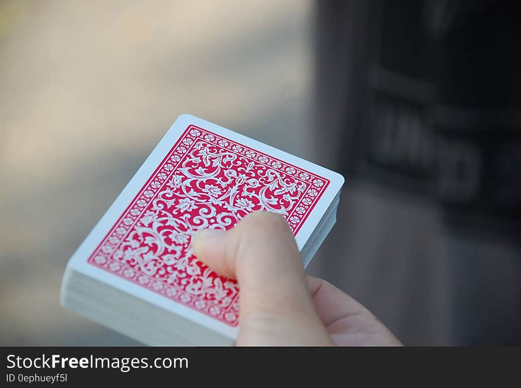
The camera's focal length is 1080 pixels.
How much is the width of the playing card near (197, 202)?
=> 0.07 m
I want to know how far the playing card near (197, 202) is from the camera.
=> 0.38 m
